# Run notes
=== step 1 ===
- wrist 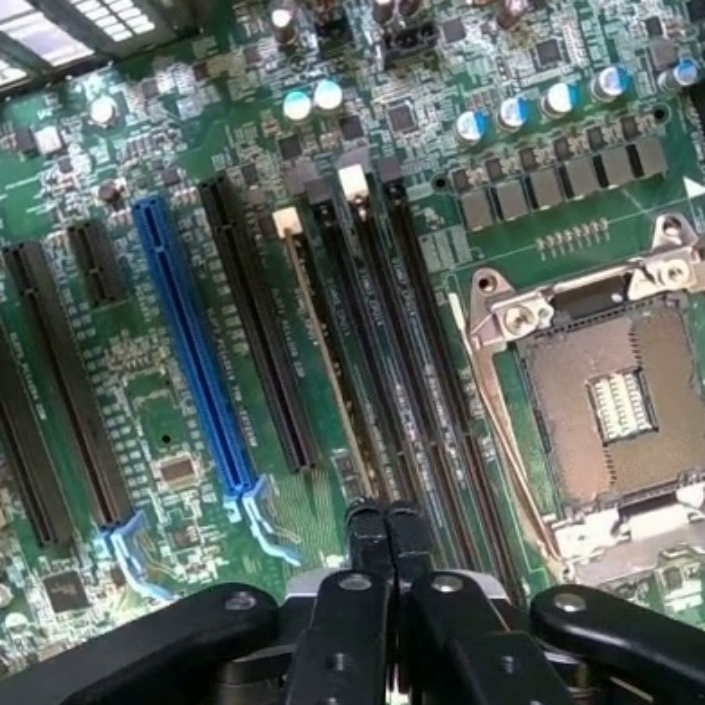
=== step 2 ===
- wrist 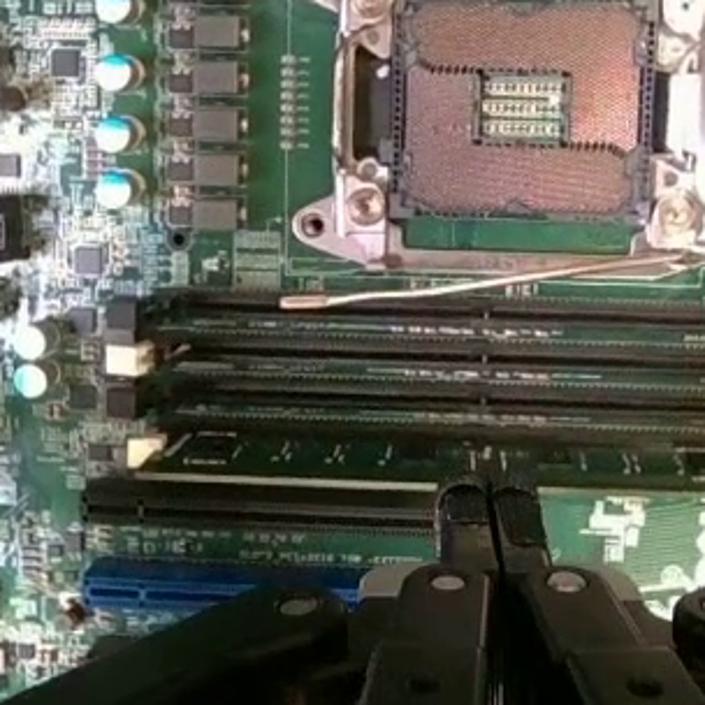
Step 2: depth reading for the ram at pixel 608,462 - 20 centimetres.
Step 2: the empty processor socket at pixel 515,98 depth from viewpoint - 21 centimetres.
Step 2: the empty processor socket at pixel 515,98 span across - 6 centimetres.
